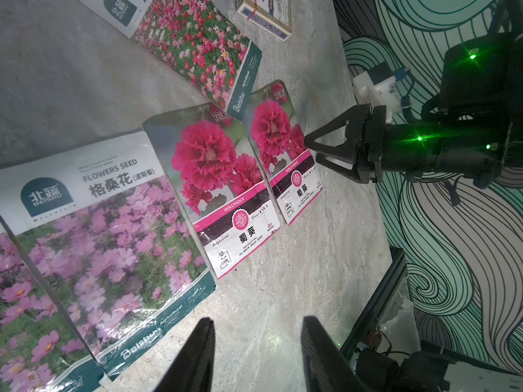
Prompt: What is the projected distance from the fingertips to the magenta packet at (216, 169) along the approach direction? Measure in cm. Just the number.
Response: 18.1

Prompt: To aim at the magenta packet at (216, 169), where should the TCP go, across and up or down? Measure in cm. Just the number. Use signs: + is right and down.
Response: [-4.7, -0.2]

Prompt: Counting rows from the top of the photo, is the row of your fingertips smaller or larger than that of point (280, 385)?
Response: smaller

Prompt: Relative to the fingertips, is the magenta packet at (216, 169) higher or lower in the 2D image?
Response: higher

